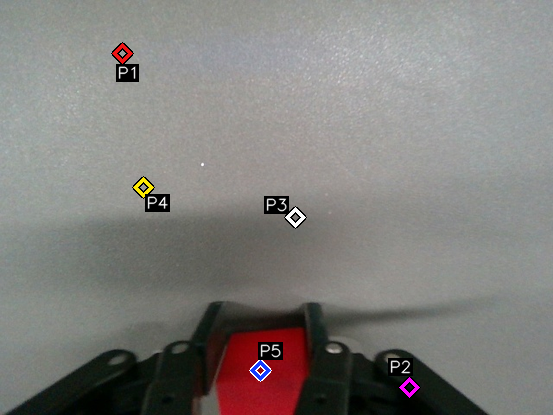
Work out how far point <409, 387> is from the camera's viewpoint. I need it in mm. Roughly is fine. 95 mm.
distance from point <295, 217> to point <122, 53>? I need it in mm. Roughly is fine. 102 mm.
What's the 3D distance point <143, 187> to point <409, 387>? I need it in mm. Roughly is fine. 127 mm.
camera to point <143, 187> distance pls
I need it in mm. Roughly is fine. 148 mm.
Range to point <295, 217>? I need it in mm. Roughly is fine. 150 mm.
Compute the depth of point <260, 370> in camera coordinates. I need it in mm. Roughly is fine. 124 mm.
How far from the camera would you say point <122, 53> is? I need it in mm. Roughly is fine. 141 mm.
